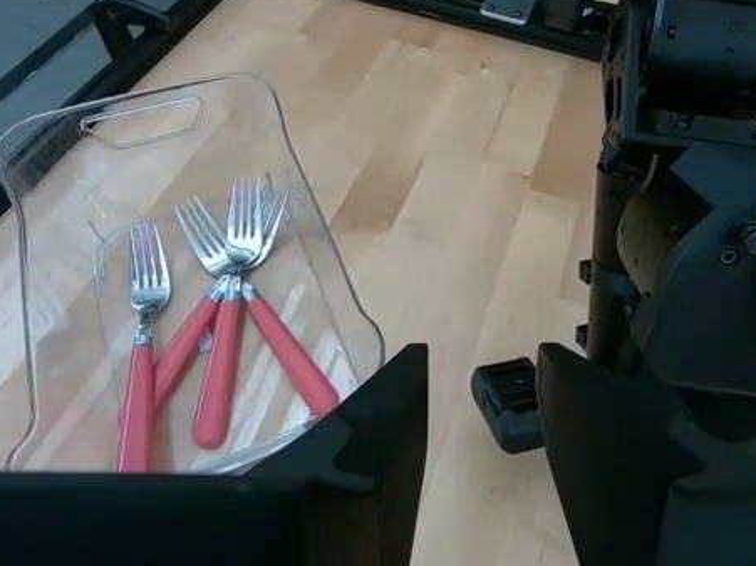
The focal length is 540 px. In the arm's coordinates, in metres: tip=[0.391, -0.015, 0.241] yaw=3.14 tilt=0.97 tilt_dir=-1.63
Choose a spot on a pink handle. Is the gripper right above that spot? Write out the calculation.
Pink handle: pixel (218, 382)
Spot straight below the gripper: (412, 554)
Gap right in the image ≈ -0.128 m
Gap up in the image ≈ 0.096 m
Image right, in the arm's axes = (cos(yaw), sin(yaw)) = (cos(3.14), sin(3.14)) = (-1.000, 0.002)
Image up, in the arm's axes = (-sin(yaw), cos(yaw)) = (-0.002, -1.000)
Move = gap right · image right + gap up · image up = -0.128 · (-1.000, 0.002) + 0.096 · (-0.002, -1.000) = (0.128, -0.096) m
Goal = tip + move = (0.391, -0.015) + (0.128, -0.096) = (0.519, -0.111) m
Distance to move = √(0.128² + (-0.096)²) = 0.160 m
Lined up (within 0.02 m)? 0.160 ≥ 0.02, so no
